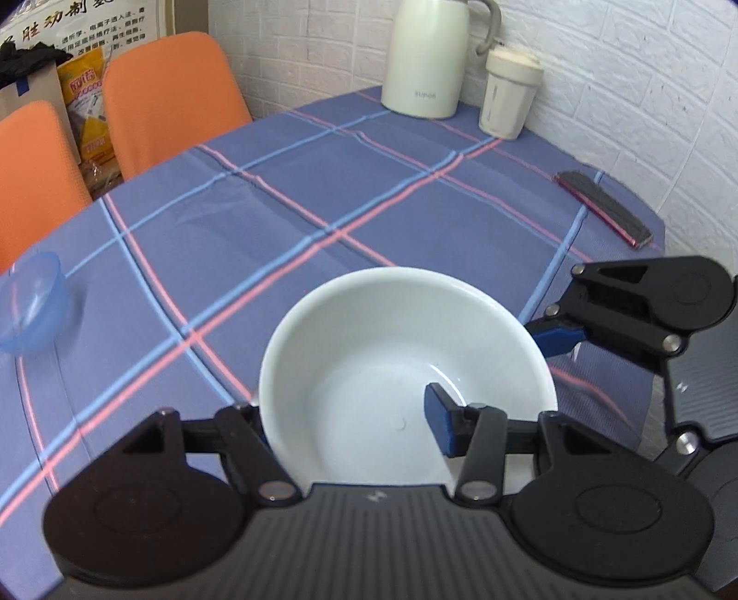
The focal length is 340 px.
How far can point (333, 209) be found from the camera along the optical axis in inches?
12.12

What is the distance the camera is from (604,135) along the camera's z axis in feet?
1.36

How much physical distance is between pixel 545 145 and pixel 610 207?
17.4cm

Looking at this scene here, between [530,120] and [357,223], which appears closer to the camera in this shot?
[357,223]

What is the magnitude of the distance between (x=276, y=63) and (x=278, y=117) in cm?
53.8

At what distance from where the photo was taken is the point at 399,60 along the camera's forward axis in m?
0.43

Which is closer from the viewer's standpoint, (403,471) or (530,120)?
(403,471)

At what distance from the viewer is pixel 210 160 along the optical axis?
356mm

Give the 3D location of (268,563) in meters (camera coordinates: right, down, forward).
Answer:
(-0.017, 0.039, 0.040)

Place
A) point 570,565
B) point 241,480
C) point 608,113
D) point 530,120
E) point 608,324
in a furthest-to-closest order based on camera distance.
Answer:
point 530,120 → point 608,113 → point 608,324 → point 241,480 → point 570,565

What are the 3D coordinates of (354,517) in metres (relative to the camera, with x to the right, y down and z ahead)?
(-0.004, 0.037, 0.052)

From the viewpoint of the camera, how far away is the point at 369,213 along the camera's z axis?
308 millimetres

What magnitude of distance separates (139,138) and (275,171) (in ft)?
1.85

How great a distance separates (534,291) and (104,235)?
0.42 metres

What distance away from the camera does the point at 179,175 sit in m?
0.33

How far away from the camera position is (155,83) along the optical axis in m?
0.55

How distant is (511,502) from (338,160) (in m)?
0.38

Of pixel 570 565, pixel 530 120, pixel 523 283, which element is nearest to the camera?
pixel 570 565

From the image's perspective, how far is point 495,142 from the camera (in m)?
0.46

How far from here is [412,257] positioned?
0.906 feet

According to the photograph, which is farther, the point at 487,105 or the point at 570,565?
the point at 487,105

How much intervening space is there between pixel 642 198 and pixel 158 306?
0.66 metres

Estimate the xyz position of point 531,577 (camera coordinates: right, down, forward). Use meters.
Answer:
(0.023, 0.041, 0.036)
